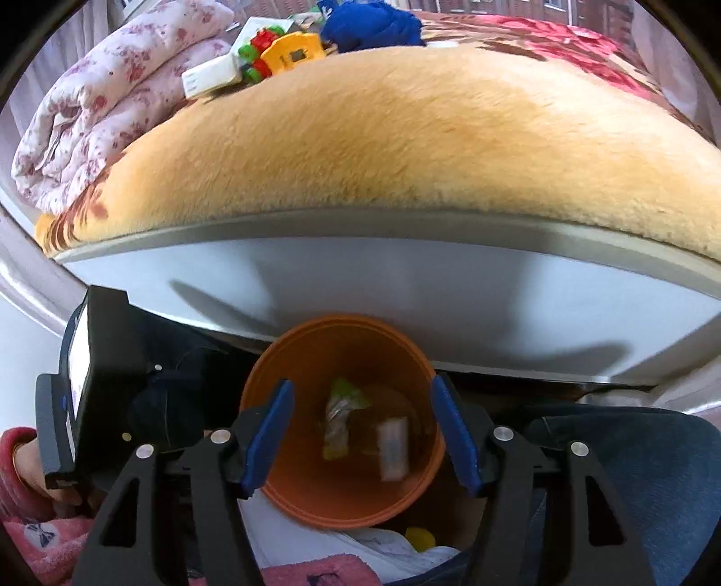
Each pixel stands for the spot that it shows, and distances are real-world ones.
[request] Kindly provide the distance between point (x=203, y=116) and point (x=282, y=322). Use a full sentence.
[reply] The straight-line distance between point (x=203, y=116) and point (x=282, y=322) is 12.8 in.
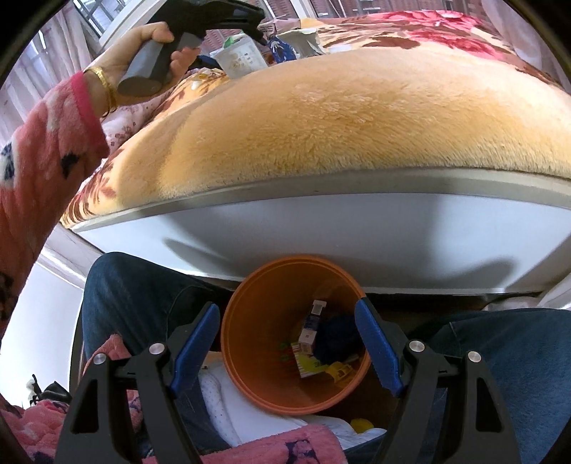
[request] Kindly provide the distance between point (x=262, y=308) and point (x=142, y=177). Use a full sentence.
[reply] The straight-line distance between point (x=262, y=308) and point (x=142, y=177) is 12.3 in.
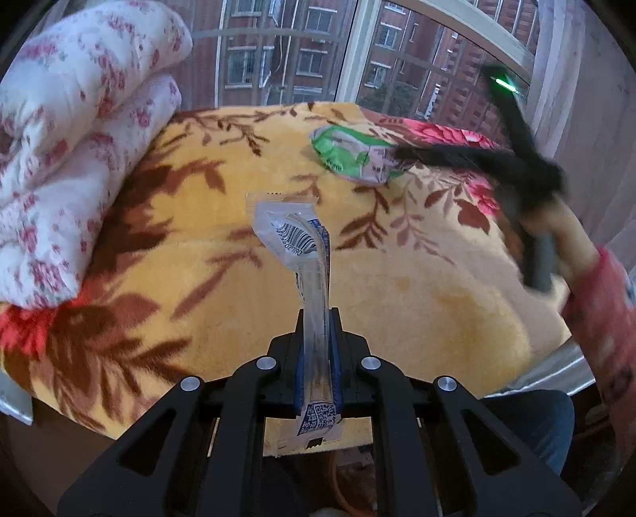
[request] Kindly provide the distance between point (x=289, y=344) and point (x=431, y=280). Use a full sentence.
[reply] The straight-line distance between point (x=289, y=344) and point (x=431, y=280) is 8.2 in.
